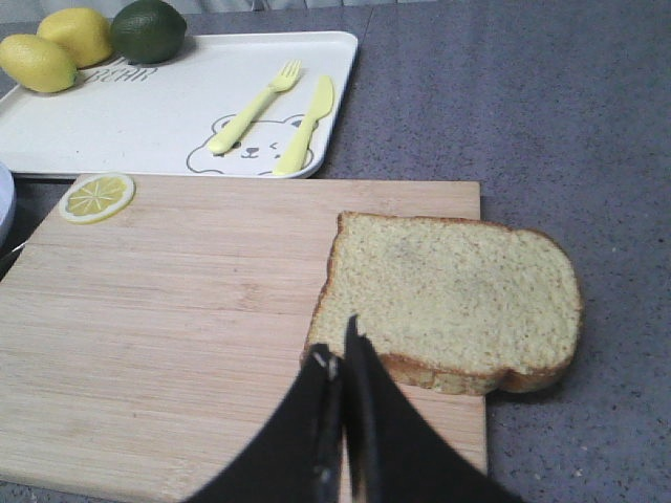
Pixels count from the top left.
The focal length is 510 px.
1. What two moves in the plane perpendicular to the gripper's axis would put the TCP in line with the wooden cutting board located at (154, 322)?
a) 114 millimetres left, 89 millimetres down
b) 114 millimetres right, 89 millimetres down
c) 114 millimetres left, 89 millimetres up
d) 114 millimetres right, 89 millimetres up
a
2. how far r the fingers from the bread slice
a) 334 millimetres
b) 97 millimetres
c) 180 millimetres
c
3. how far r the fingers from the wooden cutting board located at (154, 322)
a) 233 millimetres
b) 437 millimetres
a
